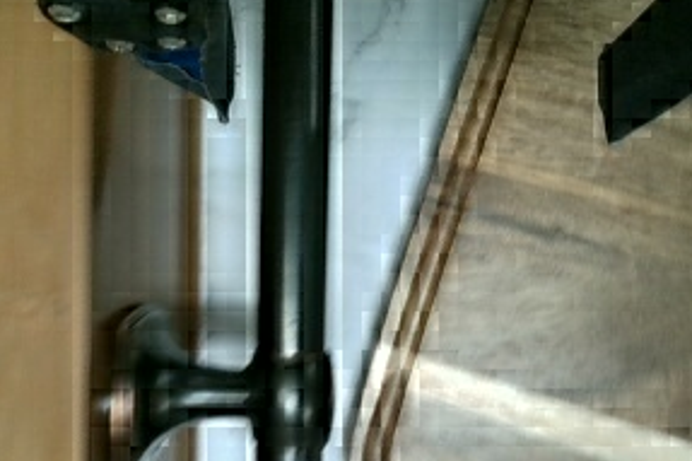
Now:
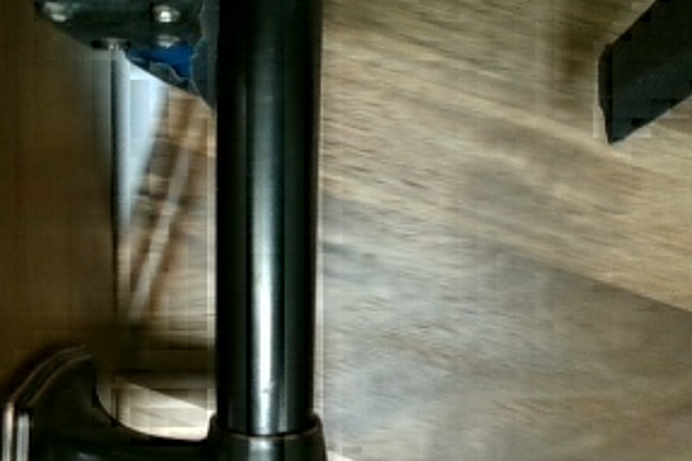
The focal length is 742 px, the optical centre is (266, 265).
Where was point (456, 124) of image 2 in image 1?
[684, 141]
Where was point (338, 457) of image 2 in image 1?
[593, 413]
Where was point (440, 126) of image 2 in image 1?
[671, 143]
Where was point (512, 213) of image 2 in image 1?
out of view
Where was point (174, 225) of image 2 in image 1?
[453, 227]
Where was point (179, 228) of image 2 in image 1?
[457, 228]
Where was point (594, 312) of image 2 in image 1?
out of view
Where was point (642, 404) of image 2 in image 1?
out of view
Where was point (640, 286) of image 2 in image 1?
out of view
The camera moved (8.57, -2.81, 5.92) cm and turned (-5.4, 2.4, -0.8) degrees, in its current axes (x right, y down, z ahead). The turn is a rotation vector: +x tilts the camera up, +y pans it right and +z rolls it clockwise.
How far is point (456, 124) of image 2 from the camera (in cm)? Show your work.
In image 1: (684, 141)
Lens distortion: small
With the camera's turn undone = (684, 141) rotated by (5.4, -2.4, 0.8) degrees = (654, 77)
Disparity in x = 654 − 456 = 198 px
Pixels from centre = 654 − 266 = 388 px
Depth = (focal length × move right − pixels from centre × move ahead) / disparity = (742 × 8.57 − 388 × 5.92) / 198 = (6358.94 − 2296.96) / 198 = 4061.98 / 198 = 20.5 cm
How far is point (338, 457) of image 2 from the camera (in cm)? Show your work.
In image 1: (593, 413)
Lens distortion: small
With the camera's turn undone = (593, 413) rotated by (5.4, -2.4, 0.8) degrees = (551, 344)
Disparity in x = 551 − 338 = 213 px
Pixels from centre = 551 − 266 = 285 px
Depth = (focal length × move right − pixels from centre × move ahead) / disparity = (742 × 8.57 − 285 × 5.92) / 213 = (6358.94 − 1687.2) / 213 = 4671.74 / 213 = 21.9 cm
